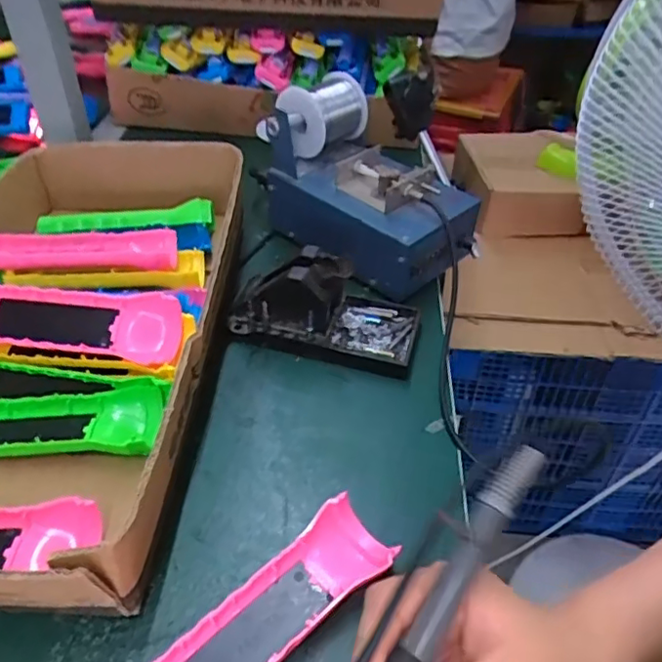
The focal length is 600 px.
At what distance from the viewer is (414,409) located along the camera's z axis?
0.47m

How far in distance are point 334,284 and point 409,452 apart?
14.0 cm

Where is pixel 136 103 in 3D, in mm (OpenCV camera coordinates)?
(-252, -295, 774)

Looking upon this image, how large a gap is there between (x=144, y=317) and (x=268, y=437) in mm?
126

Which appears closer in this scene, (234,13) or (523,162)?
(234,13)

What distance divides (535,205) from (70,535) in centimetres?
84.4

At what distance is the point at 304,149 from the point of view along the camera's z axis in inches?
23.31

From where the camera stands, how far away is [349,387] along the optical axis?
476mm

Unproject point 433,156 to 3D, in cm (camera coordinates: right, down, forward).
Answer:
(10.0, -17.1, 58.6)

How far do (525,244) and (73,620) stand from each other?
2.827 ft

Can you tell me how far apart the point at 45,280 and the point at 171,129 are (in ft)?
1.27

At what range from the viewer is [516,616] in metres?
0.25

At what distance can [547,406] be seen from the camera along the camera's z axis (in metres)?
0.94

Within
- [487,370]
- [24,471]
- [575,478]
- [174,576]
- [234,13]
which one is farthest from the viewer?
[575,478]

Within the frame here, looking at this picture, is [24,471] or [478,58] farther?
[478,58]

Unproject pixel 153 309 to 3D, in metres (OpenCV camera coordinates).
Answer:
(-0.128, -0.016, 0.431)

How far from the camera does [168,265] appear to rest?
1.592ft

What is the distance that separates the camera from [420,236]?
0.51 meters

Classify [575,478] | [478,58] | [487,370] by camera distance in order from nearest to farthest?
[487,370]
[575,478]
[478,58]

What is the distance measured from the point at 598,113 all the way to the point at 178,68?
0.51m

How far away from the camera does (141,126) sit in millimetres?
786

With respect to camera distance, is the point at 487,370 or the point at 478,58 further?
the point at 478,58

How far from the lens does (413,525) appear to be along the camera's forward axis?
0.40m
